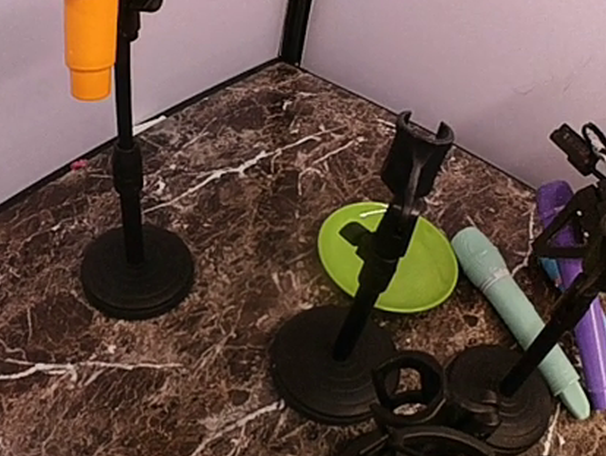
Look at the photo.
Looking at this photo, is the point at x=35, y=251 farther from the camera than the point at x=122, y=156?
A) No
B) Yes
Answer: B
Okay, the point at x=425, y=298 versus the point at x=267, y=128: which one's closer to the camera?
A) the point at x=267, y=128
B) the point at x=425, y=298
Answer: B
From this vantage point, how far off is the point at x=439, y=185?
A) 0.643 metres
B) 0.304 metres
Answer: A
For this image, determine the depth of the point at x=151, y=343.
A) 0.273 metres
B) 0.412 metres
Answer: B
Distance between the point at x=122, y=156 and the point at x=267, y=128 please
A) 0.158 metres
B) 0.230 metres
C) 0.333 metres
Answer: C
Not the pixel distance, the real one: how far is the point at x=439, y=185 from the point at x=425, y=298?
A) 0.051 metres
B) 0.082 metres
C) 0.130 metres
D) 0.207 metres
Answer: D
